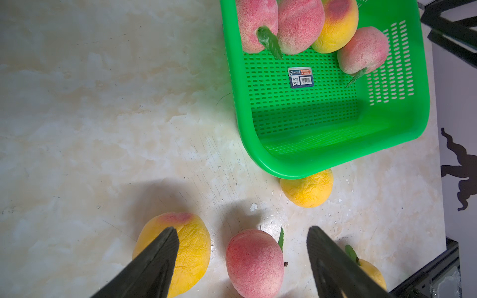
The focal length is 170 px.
How far apart are the jaw tips and the label (cm)?
Answer: 28.1 centimeters
How far apart are the jaw tips and the green basket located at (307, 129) (cm)?
Answer: 24.8 centimeters
